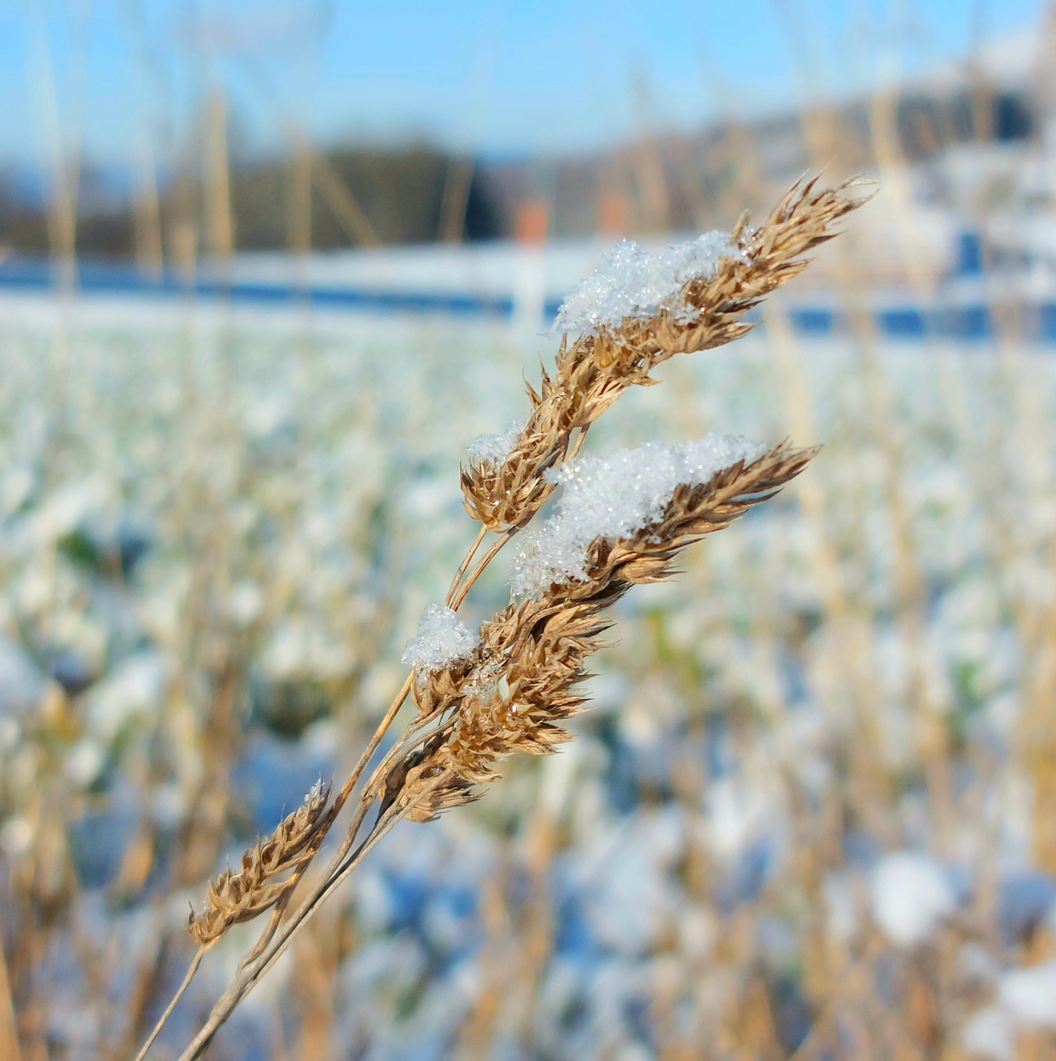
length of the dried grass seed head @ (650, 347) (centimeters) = 4
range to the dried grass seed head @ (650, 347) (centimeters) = 12
